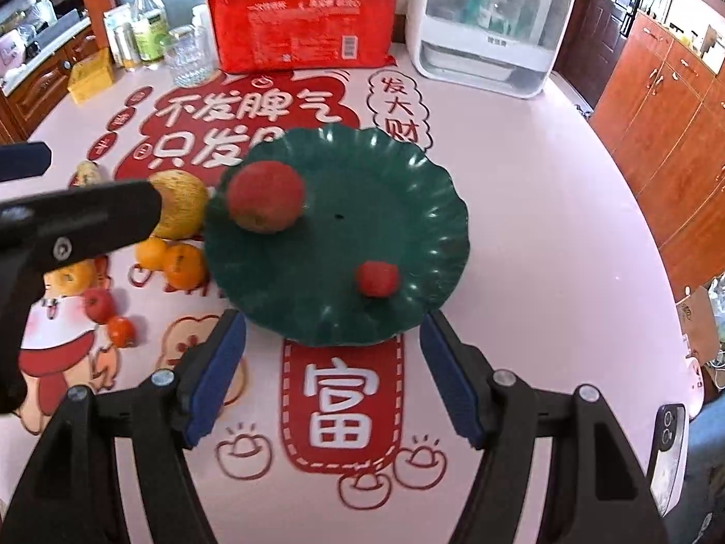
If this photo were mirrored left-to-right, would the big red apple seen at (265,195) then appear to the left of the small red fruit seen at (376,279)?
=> No
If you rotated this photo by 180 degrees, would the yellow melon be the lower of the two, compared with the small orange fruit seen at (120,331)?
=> Yes
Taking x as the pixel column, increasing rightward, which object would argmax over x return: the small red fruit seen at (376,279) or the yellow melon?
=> The small red fruit
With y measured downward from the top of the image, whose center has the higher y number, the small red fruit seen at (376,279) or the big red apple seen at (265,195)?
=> The small red fruit
